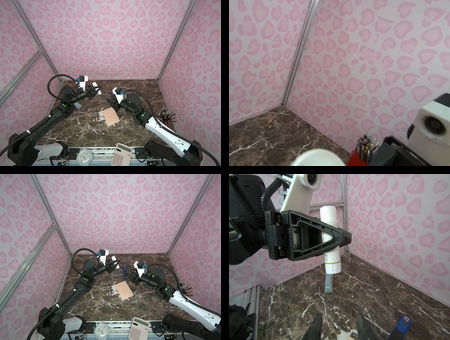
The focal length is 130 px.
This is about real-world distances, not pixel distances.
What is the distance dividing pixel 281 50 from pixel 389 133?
69.1 centimetres

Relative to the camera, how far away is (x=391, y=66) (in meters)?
0.70

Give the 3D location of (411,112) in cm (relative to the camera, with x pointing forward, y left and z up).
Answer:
(69.2, -33.2, -13.4)

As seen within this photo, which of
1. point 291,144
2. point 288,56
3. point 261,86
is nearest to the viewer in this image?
point 291,144

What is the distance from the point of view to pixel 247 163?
404 mm

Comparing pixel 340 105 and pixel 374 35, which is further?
pixel 340 105

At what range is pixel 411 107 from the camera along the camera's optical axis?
69.1 cm

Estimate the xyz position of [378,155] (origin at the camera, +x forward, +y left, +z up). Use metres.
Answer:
(0.180, -0.049, -0.089)

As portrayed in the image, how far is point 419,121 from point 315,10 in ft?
2.49

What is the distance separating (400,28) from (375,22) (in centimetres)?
11.2

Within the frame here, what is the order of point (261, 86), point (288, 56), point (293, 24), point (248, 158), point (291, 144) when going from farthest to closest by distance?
point (288, 56)
point (293, 24)
point (261, 86)
point (291, 144)
point (248, 158)

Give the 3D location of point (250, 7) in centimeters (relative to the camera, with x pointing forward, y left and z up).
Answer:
(44.9, 32.0, 25.3)

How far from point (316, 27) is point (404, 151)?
72.7cm

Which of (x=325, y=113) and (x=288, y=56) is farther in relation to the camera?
(x=325, y=113)

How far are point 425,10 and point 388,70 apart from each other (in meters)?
0.26

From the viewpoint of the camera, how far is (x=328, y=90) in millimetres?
794

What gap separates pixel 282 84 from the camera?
0.79m

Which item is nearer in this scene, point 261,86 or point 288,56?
point 261,86

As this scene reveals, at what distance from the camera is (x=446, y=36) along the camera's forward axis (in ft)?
2.09

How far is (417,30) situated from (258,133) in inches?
32.14

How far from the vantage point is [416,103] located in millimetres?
684

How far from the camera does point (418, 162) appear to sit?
17.8 centimetres

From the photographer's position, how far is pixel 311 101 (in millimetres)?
831
